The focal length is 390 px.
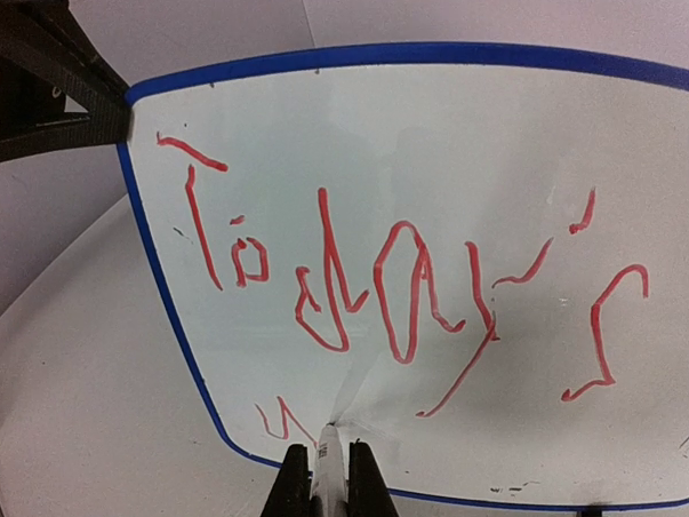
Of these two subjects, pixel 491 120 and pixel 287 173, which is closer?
pixel 491 120

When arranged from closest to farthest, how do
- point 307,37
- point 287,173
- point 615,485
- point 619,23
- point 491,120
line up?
point 491,120 < point 287,173 < point 615,485 < point 619,23 < point 307,37

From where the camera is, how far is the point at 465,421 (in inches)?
5.88

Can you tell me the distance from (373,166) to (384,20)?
53.2cm

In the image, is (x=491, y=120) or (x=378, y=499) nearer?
(x=378, y=499)

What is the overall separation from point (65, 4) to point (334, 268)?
0.617 ft

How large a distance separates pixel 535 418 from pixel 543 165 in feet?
0.335

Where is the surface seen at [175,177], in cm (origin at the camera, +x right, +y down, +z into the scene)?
(-6.0, -2.9, 13.0)

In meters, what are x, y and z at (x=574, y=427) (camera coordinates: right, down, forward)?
(0.097, 0.070, 0.136)

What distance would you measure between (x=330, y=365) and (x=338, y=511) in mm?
86

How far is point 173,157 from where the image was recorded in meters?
0.126

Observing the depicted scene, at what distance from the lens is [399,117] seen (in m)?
0.101

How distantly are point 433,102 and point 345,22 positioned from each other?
1.921 feet

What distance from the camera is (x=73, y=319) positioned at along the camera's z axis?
347 millimetres

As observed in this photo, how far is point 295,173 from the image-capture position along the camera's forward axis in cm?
11.8

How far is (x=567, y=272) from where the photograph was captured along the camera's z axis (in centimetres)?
10.7

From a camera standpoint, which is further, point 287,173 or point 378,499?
point 287,173

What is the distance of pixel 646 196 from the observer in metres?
0.089

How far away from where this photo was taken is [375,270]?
12.6 centimetres

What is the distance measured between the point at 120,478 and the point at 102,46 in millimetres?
474

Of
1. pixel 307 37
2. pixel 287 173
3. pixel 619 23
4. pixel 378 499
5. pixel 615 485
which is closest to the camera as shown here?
pixel 378 499

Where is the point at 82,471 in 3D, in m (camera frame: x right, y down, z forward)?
(-0.212, 0.174, 0.239)

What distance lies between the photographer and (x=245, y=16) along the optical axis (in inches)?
20.50
